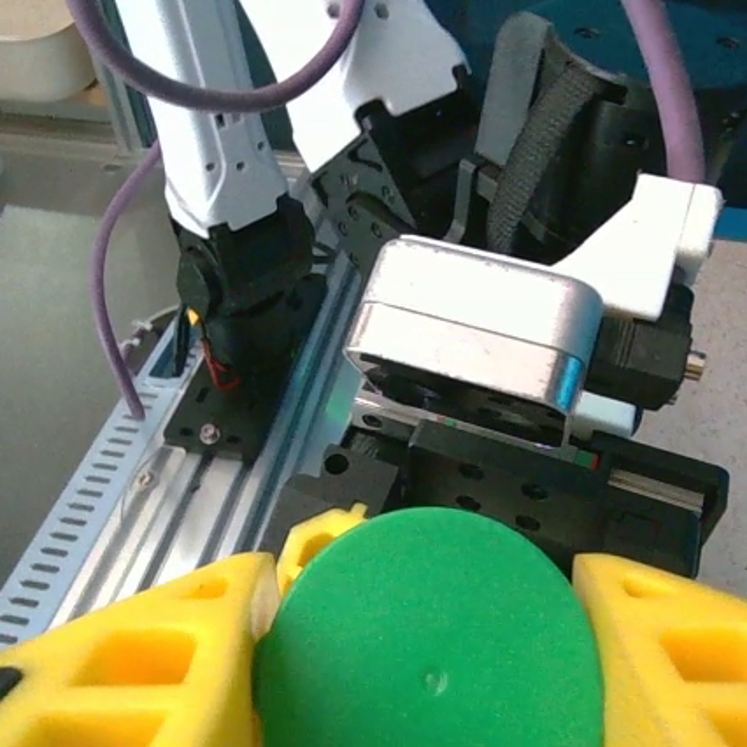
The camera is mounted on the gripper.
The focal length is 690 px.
Q: How far would my fingertips travel in a straight line to get to the round green cap at column 418, row 647?
A: The gap from the gripper tips to the round green cap at column 418, row 647 is around 0.9 in.
